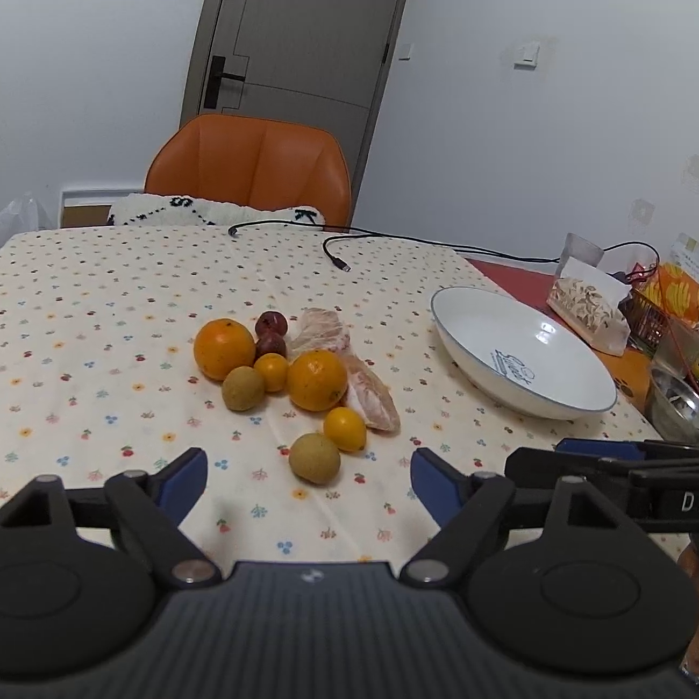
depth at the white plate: 39 centimeters
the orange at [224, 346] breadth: 4 centimeters
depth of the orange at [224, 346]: 25 centimeters
